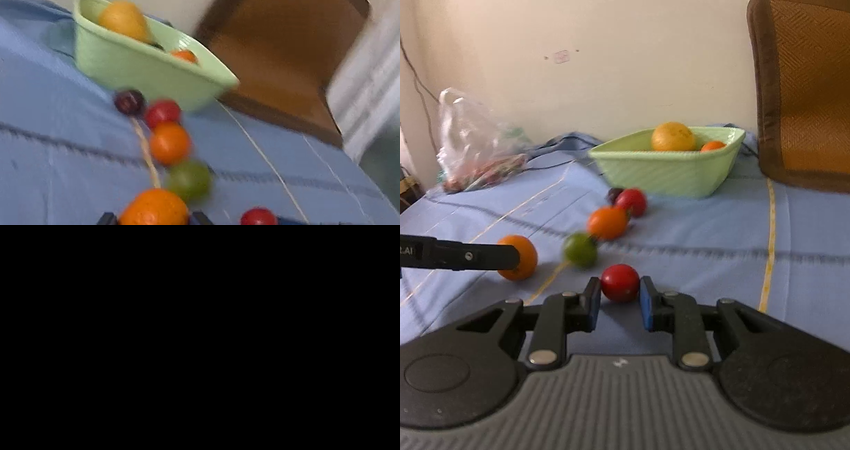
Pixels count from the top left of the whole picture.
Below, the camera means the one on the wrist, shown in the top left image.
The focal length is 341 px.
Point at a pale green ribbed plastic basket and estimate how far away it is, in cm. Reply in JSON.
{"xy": [130, 66], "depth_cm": 29.3}
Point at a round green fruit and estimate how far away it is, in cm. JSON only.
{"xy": [188, 181], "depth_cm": 21.3}
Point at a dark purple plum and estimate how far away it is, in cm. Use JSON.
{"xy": [129, 100], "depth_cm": 27.6}
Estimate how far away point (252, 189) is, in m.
0.288
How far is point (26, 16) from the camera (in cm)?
35.8
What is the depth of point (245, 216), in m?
0.216
